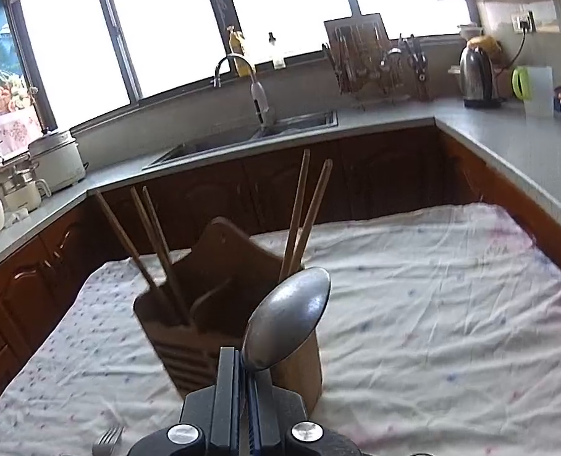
Give me the depth of the wooden utensil holder at pixel <223, 330>. Use meters.
Answer:
0.311 meters
Give me the depth of the surface at <36, 448>. Use meters.
Answer:
0.324 meters
Give me the depth of the metal spoon at pixel <288, 318>. Use meters.
Answer:
0.106 meters
